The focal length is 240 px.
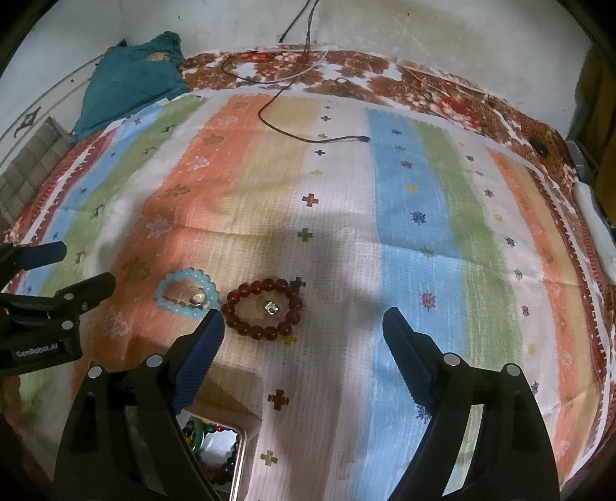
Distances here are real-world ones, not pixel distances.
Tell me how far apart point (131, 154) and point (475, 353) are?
644 mm

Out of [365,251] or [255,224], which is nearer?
[365,251]

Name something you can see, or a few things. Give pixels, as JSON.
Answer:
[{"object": "charger cable", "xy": [288, 134]}, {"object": "stained plaster wall", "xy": [423, 35]}]

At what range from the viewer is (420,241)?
265 millimetres

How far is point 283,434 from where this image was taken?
0.513ft

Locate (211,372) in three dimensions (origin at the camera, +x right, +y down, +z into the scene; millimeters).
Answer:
(-87, 110, 184)

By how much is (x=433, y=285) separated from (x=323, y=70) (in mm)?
672

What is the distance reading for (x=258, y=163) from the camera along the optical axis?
1.089 feet

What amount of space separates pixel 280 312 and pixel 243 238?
0.095 metres

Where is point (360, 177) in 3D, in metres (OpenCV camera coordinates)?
(0.077, -0.107, 0.323)

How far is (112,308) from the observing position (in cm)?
19.3

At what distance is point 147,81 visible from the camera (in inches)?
17.92

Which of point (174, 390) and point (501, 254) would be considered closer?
point (174, 390)

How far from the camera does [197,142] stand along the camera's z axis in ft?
1.181

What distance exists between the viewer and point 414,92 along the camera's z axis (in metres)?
0.533

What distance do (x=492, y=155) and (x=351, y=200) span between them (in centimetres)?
46.9

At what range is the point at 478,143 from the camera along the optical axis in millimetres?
449

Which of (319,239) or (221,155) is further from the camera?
(221,155)
